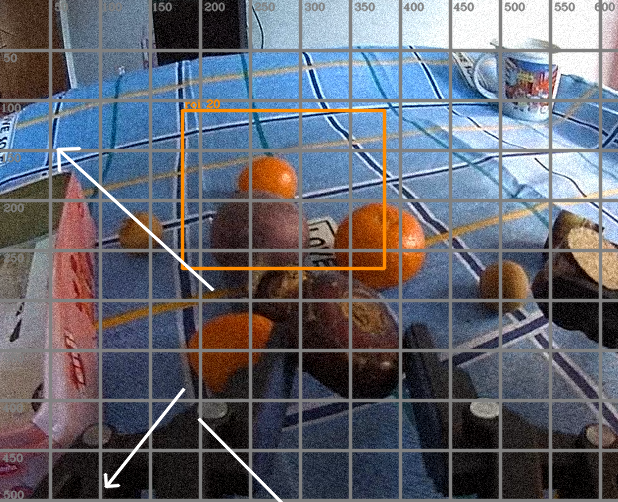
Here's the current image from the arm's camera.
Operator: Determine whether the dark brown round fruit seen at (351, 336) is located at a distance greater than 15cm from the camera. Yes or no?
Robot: No
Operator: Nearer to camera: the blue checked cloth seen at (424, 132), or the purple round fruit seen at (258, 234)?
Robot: purple round fruit
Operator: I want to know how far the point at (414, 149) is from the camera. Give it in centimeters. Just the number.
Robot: 33.3
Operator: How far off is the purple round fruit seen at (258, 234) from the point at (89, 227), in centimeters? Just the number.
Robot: 13.6
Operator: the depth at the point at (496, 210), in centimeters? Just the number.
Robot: 24.9
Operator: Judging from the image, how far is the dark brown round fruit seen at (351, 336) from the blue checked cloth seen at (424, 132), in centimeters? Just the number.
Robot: 31.3
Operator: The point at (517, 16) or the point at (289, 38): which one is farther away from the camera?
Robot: point at (289, 38)
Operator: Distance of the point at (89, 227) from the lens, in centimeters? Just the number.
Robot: 23.3
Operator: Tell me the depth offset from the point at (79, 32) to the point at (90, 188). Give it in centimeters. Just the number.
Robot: -264.3
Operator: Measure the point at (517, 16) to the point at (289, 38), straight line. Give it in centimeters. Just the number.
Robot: 96.3
